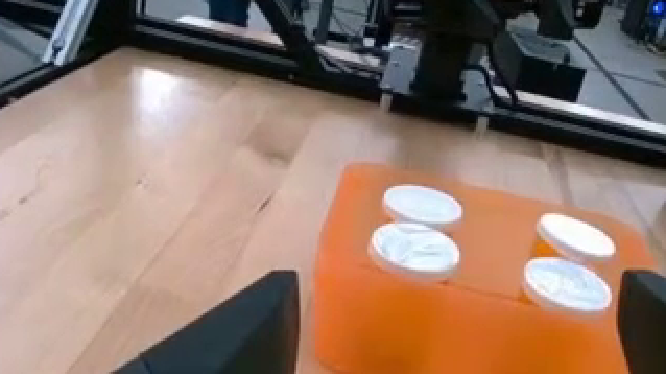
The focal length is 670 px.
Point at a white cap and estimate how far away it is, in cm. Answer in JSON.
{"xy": [414, 251], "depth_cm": 32.8}
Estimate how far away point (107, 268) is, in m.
0.38
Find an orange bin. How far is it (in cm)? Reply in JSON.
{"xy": [456, 337], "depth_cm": 32.4}
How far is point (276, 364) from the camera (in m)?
0.09
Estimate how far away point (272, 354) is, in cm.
9.0
